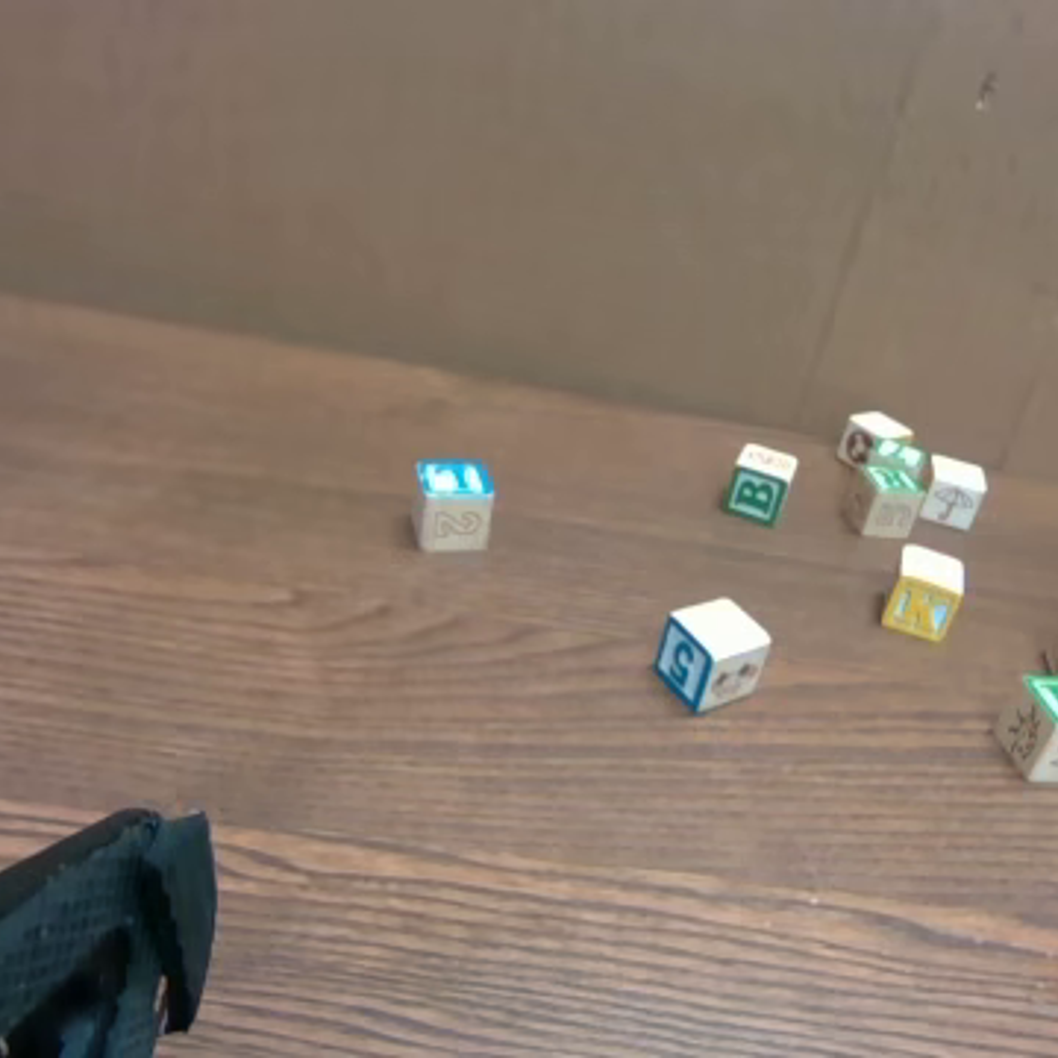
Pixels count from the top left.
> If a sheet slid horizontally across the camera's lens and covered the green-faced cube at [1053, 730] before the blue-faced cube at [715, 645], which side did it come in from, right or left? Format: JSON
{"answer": "right"}
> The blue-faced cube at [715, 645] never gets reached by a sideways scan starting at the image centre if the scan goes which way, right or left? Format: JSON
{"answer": "left"}
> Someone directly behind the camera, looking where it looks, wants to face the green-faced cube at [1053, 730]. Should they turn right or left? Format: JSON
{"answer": "right"}
